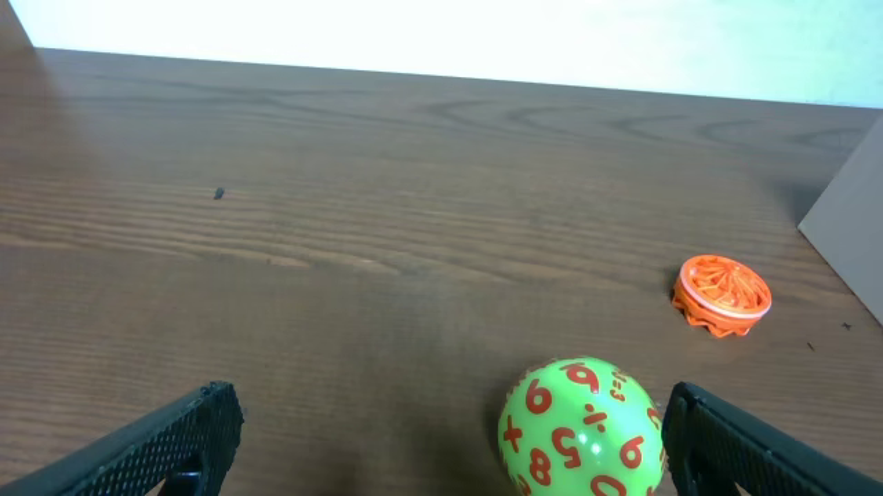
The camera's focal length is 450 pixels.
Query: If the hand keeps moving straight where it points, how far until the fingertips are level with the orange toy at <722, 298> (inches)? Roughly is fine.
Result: around 6 in
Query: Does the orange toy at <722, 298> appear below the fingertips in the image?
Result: no
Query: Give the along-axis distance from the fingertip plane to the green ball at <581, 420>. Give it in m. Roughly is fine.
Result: around 0.04 m
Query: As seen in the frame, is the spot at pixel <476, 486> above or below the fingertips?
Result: below
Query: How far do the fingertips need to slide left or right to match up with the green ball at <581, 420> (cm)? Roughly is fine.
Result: right: 5 cm
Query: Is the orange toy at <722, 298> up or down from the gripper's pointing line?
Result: down
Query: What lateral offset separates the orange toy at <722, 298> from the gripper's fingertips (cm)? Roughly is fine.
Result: right: 16 cm
